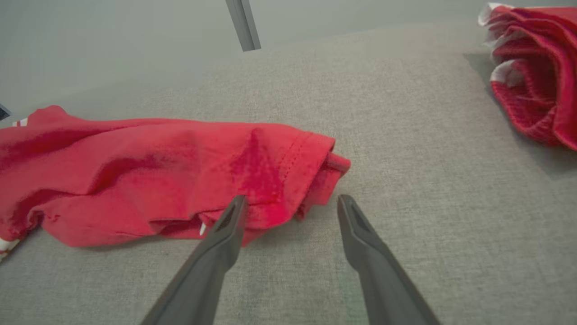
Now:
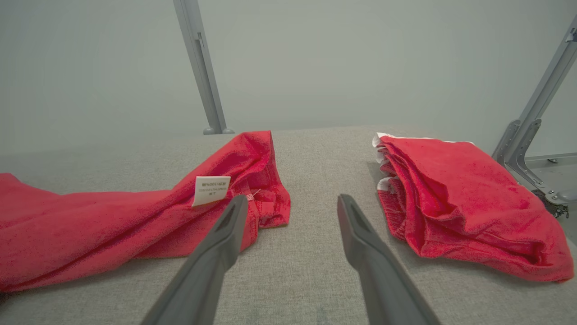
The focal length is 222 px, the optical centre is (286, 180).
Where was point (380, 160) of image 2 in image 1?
[493, 43]
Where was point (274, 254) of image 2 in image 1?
[361, 162]
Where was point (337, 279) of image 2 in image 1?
[453, 188]
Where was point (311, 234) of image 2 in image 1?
[407, 139]
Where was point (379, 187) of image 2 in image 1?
[494, 76]
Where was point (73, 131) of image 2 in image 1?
[108, 73]
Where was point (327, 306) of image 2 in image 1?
[445, 219]
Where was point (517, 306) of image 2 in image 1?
out of view
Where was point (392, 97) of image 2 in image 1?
out of view
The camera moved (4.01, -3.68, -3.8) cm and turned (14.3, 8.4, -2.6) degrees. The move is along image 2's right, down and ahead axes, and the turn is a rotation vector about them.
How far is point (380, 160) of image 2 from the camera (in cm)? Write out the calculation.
Match in image 1: (493, 43)
Lens distortion: too large to triangulate
Depth by eye: about 26.9 cm
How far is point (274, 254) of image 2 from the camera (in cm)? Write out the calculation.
Match in image 1: (361, 162)
Lens distortion: small
Corrected for the turn = (361, 162) rotated by (-14.3, -8.4, 2.6) degrees = (326, 220)
Disparity in x = 326 - 274 = 52 px
Pixels from centre = 326 - 286 = 40 px
Depth = (focal length * move right - pixels from centre * move ahead) / disparity = (222 * 4.01 - 40 * (-3.8)) / 52 = (890.22 - (-152)) / 52 = 1042.22 / 52 = 20.0 cm
